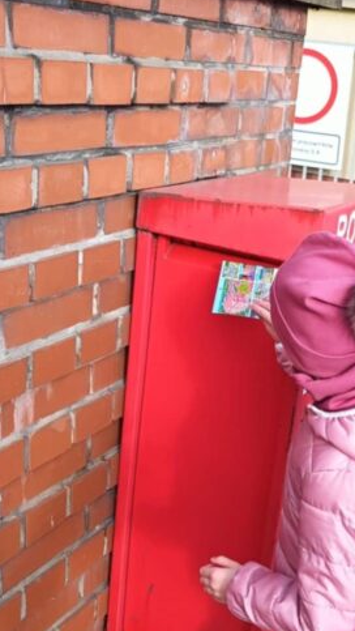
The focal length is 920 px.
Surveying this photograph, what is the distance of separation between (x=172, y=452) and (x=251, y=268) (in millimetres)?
586

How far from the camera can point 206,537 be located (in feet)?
8.23

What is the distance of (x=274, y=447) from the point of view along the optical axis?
2337 millimetres

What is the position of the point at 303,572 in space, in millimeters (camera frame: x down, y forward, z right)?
(478, 1686, 234)

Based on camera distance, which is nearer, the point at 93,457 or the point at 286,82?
the point at 93,457

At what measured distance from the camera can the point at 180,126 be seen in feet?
8.10

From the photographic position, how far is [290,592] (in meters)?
1.77

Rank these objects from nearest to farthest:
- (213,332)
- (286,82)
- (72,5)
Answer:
1. (72,5)
2. (213,332)
3. (286,82)

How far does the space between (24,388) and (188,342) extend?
1.63 feet

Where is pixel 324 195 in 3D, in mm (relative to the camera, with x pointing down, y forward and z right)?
(-323, 2476, 395)

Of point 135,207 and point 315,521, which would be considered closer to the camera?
point 315,521

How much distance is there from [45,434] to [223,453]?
0.49 m

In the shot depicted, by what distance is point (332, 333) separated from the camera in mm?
1681

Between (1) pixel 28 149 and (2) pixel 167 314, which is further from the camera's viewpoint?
(2) pixel 167 314

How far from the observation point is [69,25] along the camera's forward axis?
6.43ft

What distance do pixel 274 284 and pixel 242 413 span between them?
27.4 inches

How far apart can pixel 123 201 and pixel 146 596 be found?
1145 millimetres

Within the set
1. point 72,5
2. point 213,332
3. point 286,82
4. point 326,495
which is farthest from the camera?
point 286,82

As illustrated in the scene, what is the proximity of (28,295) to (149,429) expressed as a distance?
2.18 feet

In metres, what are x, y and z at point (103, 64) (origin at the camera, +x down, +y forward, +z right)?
(-0.55, 2.09, -0.16)

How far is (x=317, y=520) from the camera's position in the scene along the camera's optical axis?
1.66m

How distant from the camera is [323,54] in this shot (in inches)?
327

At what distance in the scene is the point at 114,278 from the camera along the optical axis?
2.37 metres
